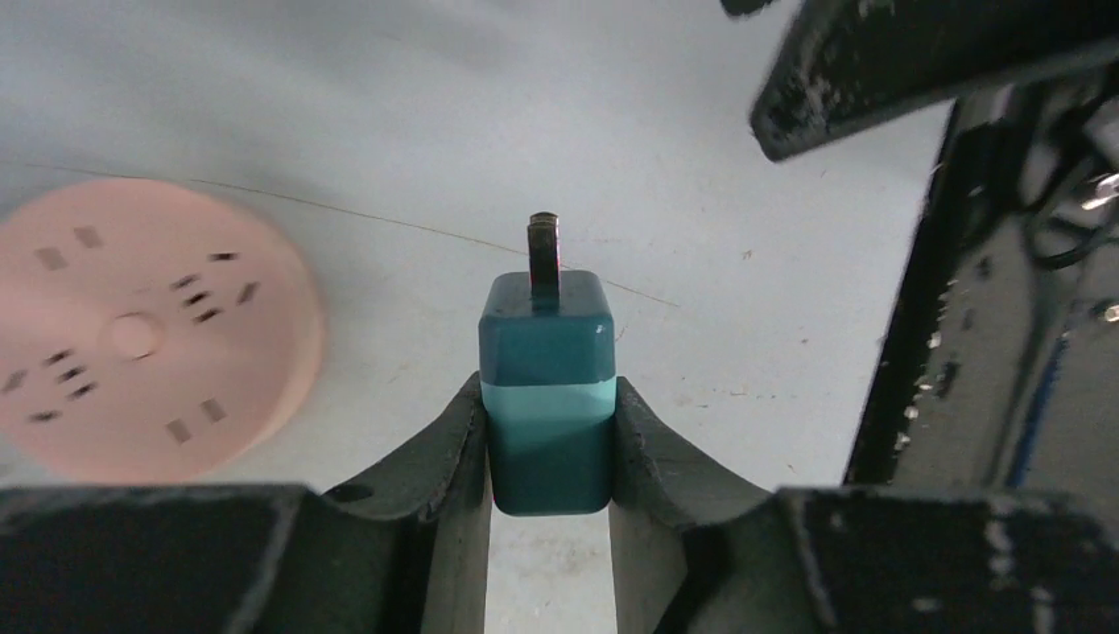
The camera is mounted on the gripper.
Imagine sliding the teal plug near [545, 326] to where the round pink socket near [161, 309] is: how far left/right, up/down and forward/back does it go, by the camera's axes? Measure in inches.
4.9 in left, 0.2 in up, 2.7 in forward

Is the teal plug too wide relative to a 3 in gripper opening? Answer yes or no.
no

